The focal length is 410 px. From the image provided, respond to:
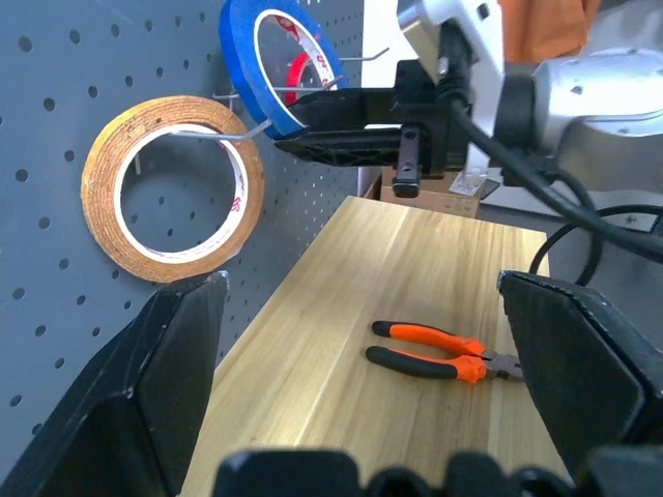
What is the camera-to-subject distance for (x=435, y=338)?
374 millimetres

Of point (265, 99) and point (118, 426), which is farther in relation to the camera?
point (265, 99)

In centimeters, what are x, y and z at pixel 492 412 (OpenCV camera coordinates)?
(12.8, 13.0, 32.2)

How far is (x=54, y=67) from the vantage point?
17.8 cm

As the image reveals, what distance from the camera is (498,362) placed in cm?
35.0

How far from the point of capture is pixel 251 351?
1.214ft

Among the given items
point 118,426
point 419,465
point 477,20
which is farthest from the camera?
point 419,465

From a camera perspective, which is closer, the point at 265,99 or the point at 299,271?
the point at 265,99

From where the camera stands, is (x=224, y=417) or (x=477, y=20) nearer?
(x=477, y=20)

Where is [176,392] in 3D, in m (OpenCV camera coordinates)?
(-0.027, 0.025, 0.072)

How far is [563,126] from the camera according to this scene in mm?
209

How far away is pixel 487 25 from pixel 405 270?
0.328 m

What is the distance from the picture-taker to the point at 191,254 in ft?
0.820

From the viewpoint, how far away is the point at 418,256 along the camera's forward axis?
493 mm

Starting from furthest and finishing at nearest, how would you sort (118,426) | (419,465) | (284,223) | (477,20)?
(284,223) > (419,465) > (477,20) > (118,426)

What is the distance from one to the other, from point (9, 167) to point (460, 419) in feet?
1.069

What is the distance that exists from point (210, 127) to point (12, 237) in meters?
0.117

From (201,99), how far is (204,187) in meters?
0.065

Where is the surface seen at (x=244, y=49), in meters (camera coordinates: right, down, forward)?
(-0.047, -0.110, 0.223)

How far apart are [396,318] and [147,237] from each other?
0.252m

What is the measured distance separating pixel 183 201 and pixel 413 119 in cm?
15.1

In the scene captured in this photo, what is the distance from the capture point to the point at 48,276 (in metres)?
0.195

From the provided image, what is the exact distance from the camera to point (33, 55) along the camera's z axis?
0.557ft
